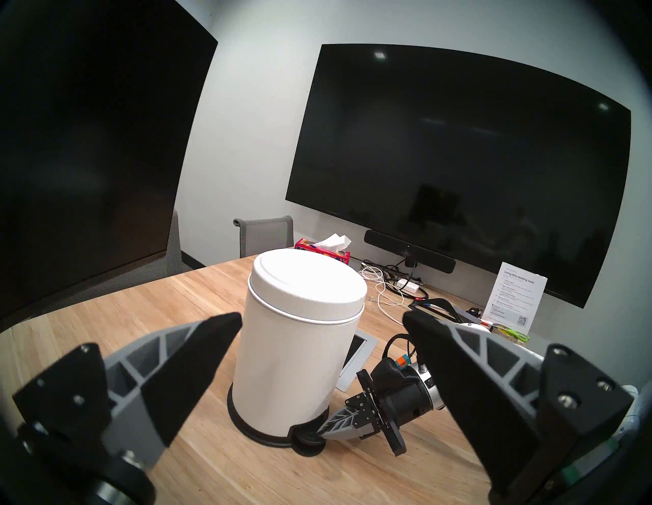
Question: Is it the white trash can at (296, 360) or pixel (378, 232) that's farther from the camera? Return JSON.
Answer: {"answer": "pixel (378, 232)"}

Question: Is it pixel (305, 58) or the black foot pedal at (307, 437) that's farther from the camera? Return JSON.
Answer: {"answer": "pixel (305, 58)"}

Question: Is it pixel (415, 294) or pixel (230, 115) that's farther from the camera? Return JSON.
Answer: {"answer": "pixel (230, 115)"}

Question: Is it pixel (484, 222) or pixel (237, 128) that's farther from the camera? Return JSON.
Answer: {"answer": "pixel (237, 128)"}

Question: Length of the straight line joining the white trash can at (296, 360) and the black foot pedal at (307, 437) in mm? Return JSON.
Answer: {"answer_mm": 146}

